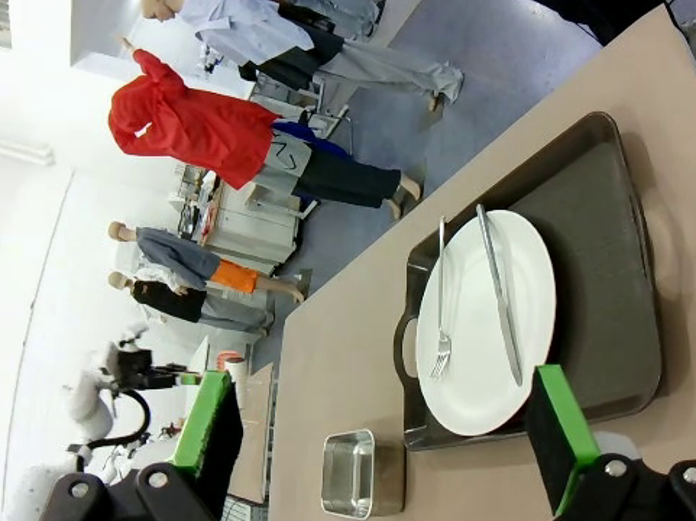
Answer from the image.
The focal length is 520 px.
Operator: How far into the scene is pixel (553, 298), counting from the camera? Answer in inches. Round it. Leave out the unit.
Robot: 18
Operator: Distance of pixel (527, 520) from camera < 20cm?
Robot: no
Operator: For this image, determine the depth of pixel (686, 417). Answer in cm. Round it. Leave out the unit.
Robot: 33
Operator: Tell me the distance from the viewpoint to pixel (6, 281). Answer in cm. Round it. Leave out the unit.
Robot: 445
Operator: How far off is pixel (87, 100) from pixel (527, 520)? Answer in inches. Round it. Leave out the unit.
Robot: 202
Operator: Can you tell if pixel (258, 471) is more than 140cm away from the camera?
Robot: yes
